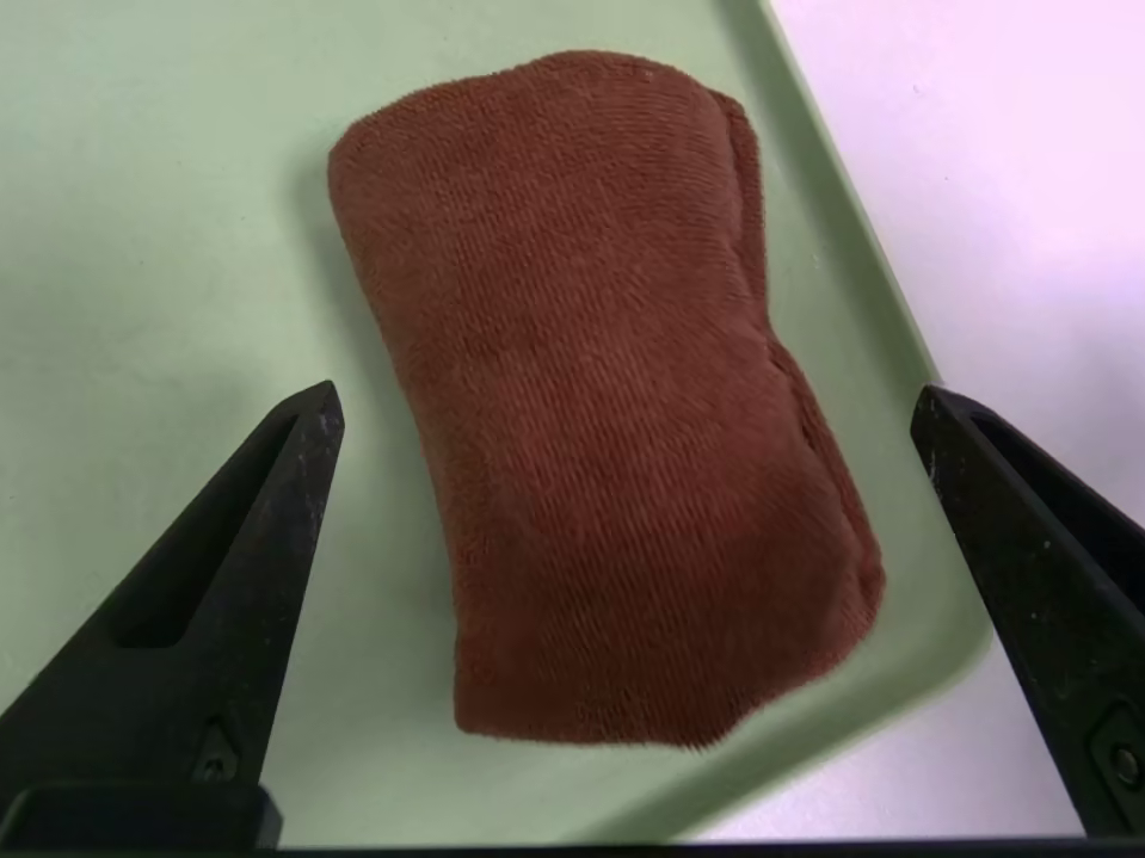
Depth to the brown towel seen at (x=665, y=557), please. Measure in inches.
4.9 in
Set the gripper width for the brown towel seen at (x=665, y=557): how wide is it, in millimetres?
70 mm
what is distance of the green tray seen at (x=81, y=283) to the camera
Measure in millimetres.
171 mm
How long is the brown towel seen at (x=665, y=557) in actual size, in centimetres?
12.2 cm
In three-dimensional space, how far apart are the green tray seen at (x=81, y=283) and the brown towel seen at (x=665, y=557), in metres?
0.144 m
